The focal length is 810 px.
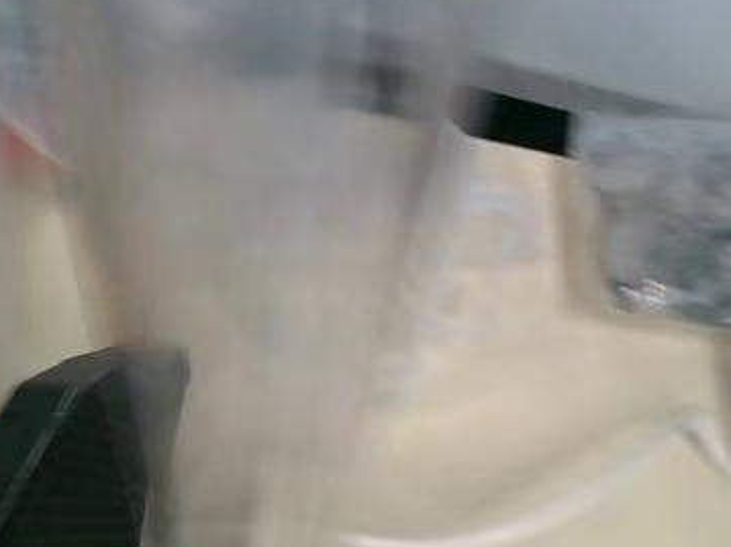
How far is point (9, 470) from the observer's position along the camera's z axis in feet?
0.209

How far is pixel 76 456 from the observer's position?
71 mm

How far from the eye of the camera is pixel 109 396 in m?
0.079

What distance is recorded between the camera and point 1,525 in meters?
0.059

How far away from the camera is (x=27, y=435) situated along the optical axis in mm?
67
